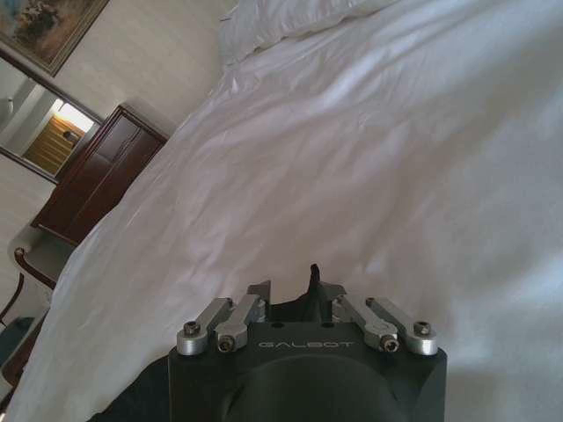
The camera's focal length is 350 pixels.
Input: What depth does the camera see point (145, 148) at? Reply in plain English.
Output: It's roughly 2.72 m from the lens.
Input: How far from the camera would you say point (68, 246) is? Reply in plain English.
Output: About 3.00 m.
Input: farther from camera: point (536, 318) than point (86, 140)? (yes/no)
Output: No
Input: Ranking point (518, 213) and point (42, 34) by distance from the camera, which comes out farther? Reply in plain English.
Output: Farther: point (42, 34)
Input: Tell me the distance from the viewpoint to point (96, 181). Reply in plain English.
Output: I'd say 2.68 m.
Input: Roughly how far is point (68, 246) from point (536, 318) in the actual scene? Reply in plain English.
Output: I'd say 3.47 m.
